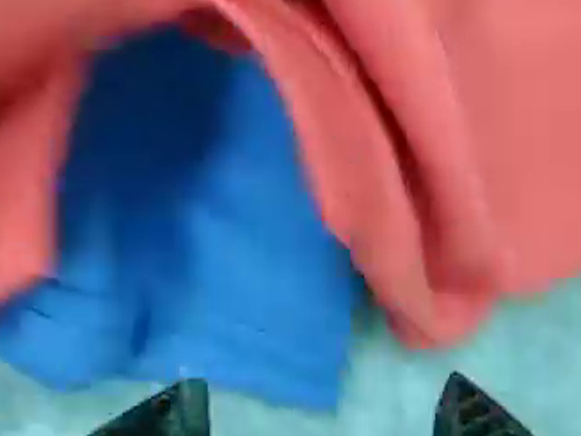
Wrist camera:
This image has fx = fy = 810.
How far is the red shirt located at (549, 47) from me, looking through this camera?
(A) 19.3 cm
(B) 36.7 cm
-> (A)
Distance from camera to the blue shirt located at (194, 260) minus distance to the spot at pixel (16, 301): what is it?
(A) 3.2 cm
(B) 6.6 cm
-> (A)
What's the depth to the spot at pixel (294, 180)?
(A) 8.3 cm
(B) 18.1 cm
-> (B)
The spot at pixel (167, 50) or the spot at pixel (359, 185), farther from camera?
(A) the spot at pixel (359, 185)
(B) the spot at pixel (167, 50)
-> (B)
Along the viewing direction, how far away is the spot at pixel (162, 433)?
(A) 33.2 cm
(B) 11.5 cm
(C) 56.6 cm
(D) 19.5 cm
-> (B)
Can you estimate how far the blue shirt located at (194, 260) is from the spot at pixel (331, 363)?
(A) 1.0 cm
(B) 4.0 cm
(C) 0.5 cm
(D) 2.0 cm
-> (B)
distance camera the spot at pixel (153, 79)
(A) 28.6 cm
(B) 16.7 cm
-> (B)
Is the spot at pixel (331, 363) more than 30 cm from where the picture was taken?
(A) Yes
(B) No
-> (B)
